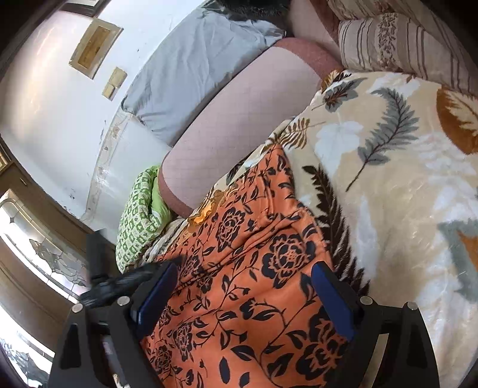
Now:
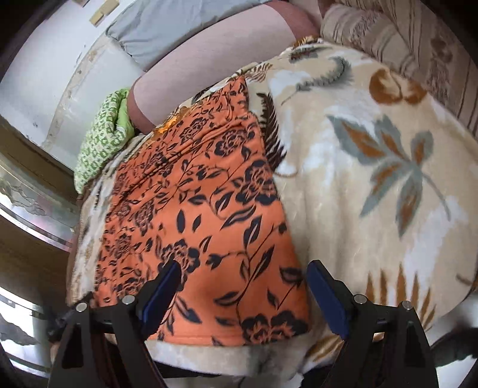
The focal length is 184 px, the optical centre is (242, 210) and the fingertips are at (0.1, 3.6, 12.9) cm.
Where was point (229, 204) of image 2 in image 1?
[287, 372]
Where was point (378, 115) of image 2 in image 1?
[474, 176]
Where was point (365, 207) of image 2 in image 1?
out of view
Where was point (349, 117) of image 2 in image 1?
[458, 211]
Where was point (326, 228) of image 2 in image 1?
out of view
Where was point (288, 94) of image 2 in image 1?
[353, 171]
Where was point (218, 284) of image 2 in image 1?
out of view
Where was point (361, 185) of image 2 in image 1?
out of view
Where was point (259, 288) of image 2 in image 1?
out of view
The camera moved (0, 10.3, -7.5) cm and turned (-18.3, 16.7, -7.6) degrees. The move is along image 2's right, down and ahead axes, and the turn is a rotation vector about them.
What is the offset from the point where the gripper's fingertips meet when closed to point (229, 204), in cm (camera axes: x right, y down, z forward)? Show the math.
Match in image 1: (287, 372)
Lens distortion: too large to triangulate
Depth by eye ≈ 22.7 cm
Right of the camera = (x - centre x) · depth / focal length = (229 - 242) · 22.7 / 184 = -1.6 cm
Down from the camera = (y - centre y) · depth / focal length = (204 - 210) · 22.7 / 184 = -0.7 cm
Offset = (right, down, depth) - fingertips = (-1.6, -0.7, 22.7) - (0.1, 3.6, 12.9) = (-1.7, -4.3, 9.8) cm
Between the fingers? no
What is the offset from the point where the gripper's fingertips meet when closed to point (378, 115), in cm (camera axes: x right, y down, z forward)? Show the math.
Match in image 1: (474, 176)
Lens distortion: too large to triangulate
Depth by eye ≈ 16.5 cm
Right of the camera ≈ 17.6 cm
Down from the camera ≈ -12.3 cm
Offset = (right, down, depth) - fingertips = (17.6, -12.3, 16.5) - (0.1, 3.6, 12.9) = (17.5, -15.9, 3.6) cm
Between the fingers? no
